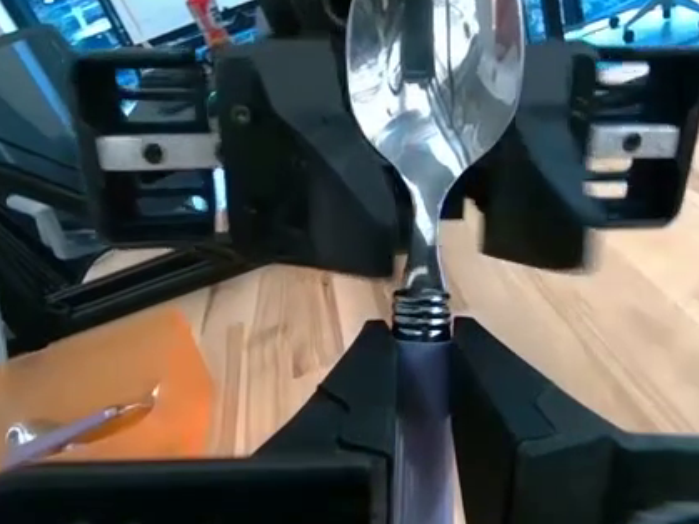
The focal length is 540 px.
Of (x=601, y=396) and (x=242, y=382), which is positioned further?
(x=242, y=382)

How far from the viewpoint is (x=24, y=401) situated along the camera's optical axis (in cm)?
43.7

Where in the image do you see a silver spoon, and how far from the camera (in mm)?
(431, 52), 103 mm

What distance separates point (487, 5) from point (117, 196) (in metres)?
0.120

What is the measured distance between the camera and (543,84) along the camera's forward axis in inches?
5.35

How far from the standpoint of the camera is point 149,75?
0.152 metres

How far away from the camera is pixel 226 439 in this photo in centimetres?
38.6

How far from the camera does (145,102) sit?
0.508 feet

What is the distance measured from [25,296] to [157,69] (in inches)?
19.32

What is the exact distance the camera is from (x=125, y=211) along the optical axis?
169mm

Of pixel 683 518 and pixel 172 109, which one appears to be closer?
pixel 683 518

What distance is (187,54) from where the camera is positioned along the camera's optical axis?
0.482ft

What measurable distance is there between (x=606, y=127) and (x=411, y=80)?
0.084 m

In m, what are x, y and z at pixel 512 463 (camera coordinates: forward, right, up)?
(0.066, 0.020, -0.024)

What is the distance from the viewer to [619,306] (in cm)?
36.4

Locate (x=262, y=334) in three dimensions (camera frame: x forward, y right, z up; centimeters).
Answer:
(47.4, -7.5, -6.3)

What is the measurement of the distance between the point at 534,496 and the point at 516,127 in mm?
84

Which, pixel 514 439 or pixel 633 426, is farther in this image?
pixel 633 426
